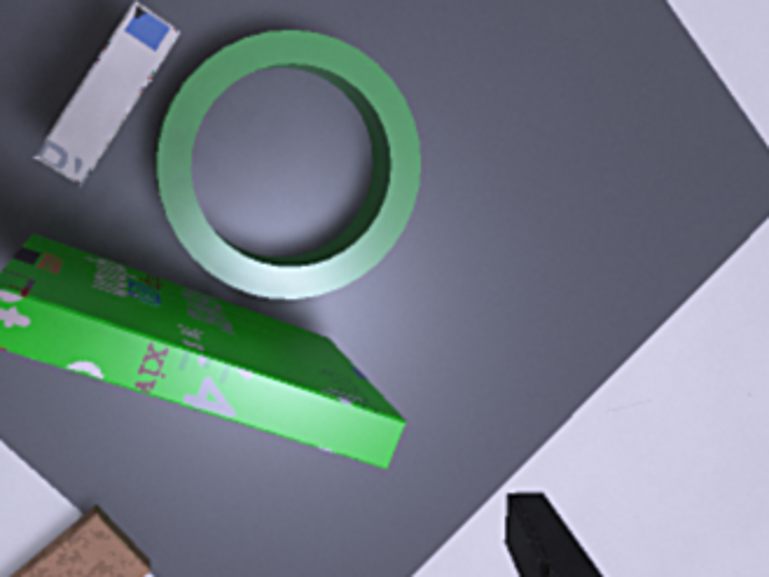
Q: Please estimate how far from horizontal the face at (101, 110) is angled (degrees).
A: 0 deg.
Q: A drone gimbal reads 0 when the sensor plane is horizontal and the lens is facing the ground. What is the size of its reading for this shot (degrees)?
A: 22 deg.
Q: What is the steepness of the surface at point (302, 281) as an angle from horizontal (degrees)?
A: 0 deg.
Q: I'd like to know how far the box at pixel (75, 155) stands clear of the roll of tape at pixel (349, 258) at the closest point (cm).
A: 1.1 cm.
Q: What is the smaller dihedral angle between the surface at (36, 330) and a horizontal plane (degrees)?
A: 0 deg.
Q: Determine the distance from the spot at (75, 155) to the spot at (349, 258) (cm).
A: 11.6 cm.
